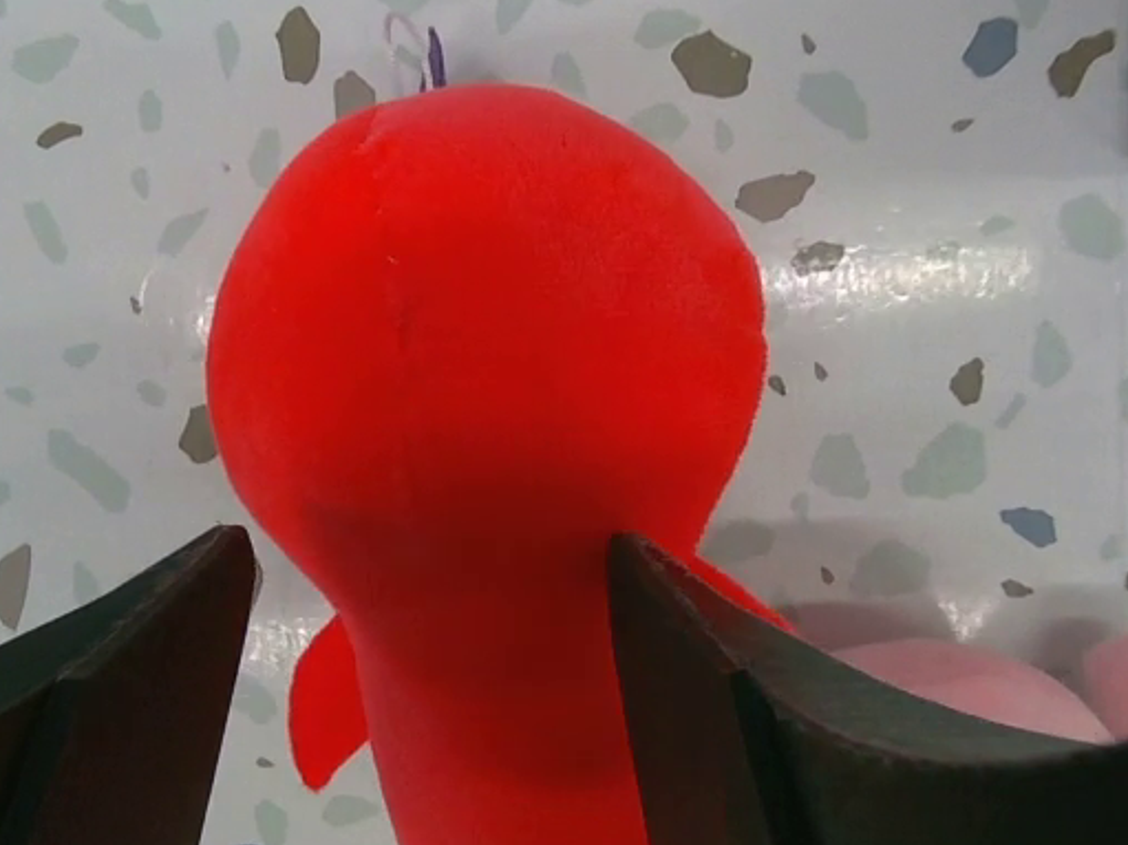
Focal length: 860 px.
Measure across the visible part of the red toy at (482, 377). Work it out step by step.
True span: about 15.1 cm
Endpoints: (397, 835), (537, 89)
Apparent span = sqrt((537 - 397)^2 + (835 - 89)^2) = 759 px
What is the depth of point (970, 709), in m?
0.178
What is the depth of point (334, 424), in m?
0.152
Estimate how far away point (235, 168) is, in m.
0.243
